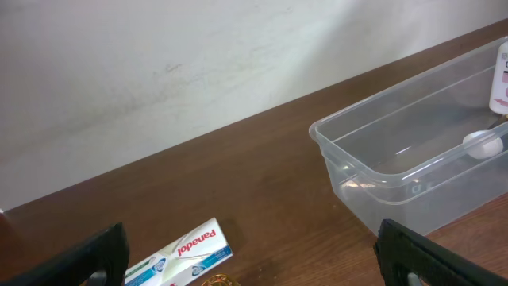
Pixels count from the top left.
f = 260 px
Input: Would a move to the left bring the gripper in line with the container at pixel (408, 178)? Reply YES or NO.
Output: NO
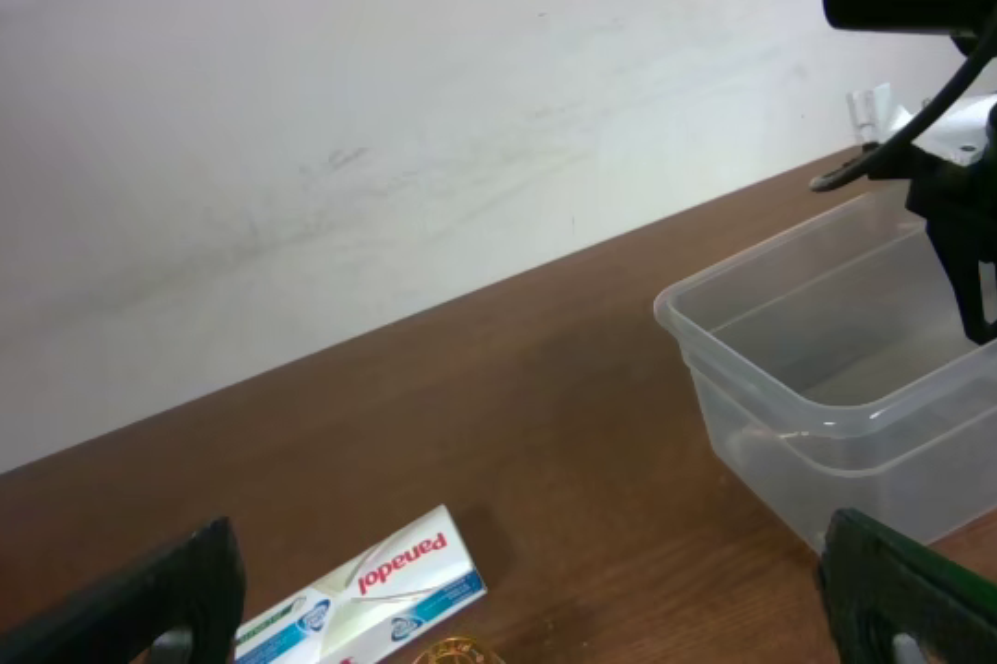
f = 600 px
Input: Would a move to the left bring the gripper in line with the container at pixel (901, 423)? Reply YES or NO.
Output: NO
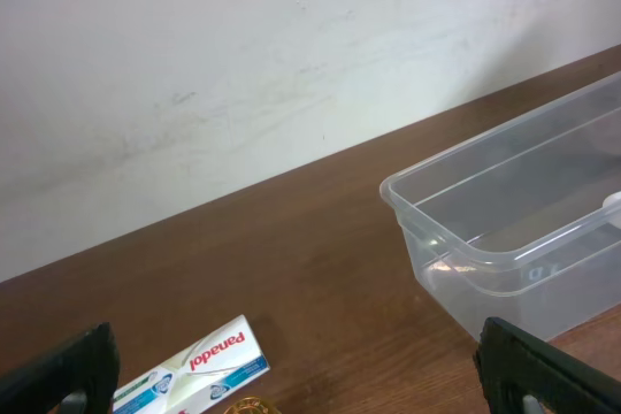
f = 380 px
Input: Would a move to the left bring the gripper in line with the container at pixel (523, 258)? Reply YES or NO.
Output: NO
